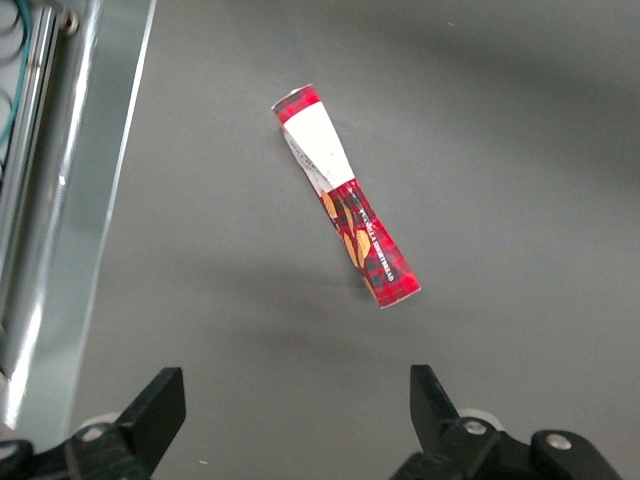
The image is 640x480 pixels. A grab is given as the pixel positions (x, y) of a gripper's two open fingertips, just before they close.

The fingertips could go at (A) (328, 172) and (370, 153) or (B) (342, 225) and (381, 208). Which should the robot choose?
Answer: B

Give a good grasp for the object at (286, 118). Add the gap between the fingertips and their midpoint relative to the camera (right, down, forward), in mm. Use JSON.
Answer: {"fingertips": [[332, 210], [371, 188]], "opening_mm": 43, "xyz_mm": [28, -44, 369]}

